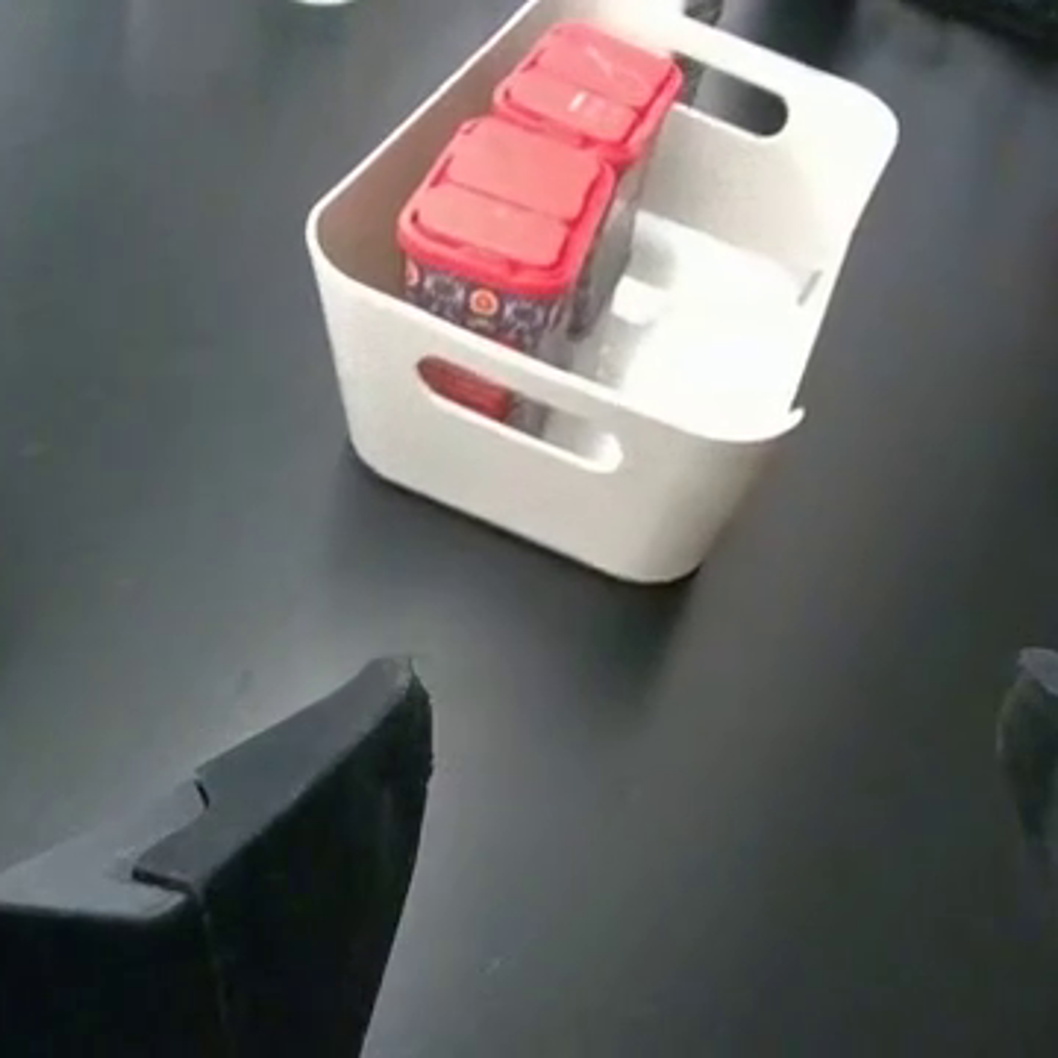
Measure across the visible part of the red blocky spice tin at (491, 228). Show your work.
Physical span ≈ 4.9 cm
Endpoints: (408, 200), (586, 261)
Span in the image = sqrt((586 - 408)^2 + (261 - 200)^2) = 188 px
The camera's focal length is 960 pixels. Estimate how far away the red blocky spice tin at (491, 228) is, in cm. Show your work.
Distance from the camera = focal length * physical span / span in the image = 960 * 4.9 / 188 = 25.0 cm
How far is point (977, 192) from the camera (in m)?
0.485
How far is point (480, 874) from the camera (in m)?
0.240
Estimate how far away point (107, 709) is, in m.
0.244
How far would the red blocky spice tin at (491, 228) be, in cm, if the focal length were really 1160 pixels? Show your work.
Distance from the camera = focal length * physical span / span in the image = 1160 * 4.9 / 188 = 30.2 cm
